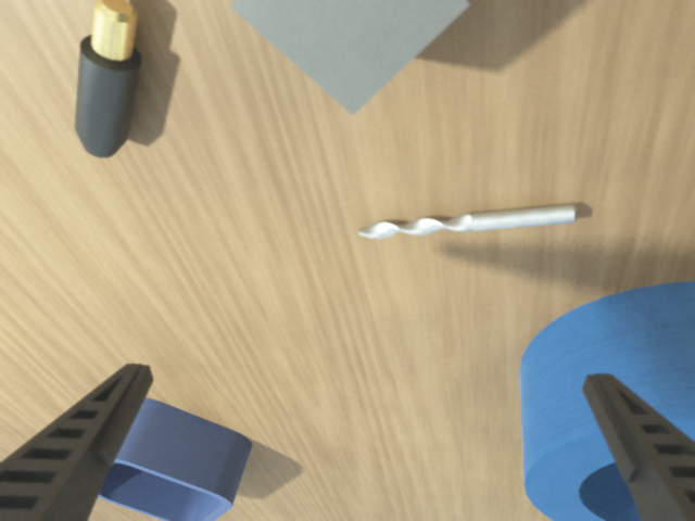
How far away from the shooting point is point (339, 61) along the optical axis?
101 millimetres

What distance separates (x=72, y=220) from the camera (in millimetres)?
204

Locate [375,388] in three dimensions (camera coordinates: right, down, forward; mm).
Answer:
(14, 63, 252)

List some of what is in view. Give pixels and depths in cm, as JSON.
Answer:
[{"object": "plug", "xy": [108, 78], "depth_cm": 13.5}, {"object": "tray", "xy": [180, 460], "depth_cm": 30.0}]

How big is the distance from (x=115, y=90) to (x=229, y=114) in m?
0.031

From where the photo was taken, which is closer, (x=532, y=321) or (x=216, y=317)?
(x=532, y=321)

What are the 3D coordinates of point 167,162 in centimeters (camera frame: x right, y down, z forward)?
(-6.1, -3.3, 17.1)

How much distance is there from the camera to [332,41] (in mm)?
98

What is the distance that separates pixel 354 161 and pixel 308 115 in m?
0.020

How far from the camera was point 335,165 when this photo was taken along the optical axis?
159mm

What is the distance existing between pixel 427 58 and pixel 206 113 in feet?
0.223

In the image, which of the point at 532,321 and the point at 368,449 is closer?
the point at 532,321

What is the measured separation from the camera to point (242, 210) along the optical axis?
181 mm

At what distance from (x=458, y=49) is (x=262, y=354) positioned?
0.173 meters

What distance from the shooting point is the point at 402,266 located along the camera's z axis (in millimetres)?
186

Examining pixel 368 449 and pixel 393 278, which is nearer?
pixel 393 278

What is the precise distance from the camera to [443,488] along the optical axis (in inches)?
12.85

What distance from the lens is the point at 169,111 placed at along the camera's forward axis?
0.512ft
